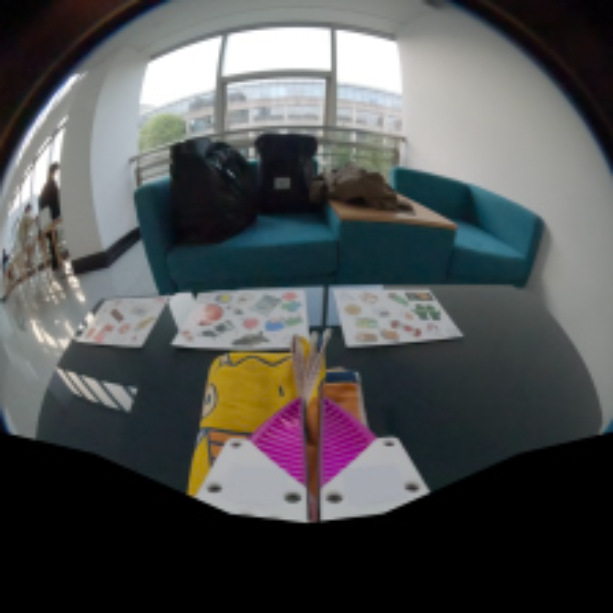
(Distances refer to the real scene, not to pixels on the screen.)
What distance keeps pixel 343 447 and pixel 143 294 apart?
1.654 meters

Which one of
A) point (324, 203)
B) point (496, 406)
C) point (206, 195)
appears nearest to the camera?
point (496, 406)

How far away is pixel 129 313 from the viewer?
0.387 meters

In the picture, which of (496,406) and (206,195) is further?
(206,195)

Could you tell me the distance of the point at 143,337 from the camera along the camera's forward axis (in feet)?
1.099

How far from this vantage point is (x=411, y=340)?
0.340 metres

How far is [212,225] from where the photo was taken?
2.352ft

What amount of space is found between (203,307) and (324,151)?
98.60 inches

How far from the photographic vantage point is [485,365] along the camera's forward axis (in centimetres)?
28.8

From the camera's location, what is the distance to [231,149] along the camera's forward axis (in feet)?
2.805

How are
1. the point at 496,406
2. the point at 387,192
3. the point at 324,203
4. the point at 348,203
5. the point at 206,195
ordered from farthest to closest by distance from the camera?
the point at 324,203 → the point at 348,203 → the point at 387,192 → the point at 206,195 → the point at 496,406

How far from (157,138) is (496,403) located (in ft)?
11.313

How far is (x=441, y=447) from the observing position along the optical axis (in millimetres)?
198

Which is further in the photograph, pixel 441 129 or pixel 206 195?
pixel 441 129

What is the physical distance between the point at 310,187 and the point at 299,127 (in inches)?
70.85

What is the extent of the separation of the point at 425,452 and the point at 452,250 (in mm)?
811

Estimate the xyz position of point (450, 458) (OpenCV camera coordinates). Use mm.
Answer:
(158, 168, 185)

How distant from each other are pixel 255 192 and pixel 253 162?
0.249 m

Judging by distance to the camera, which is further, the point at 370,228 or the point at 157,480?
the point at 370,228

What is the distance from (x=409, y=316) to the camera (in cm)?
38.8

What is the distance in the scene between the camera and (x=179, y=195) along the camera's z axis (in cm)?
62.5

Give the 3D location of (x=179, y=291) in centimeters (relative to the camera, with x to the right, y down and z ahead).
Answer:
(-47.5, -5.3, 80.1)

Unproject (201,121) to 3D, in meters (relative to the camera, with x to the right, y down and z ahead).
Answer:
(-1.216, -2.112, 1.900)
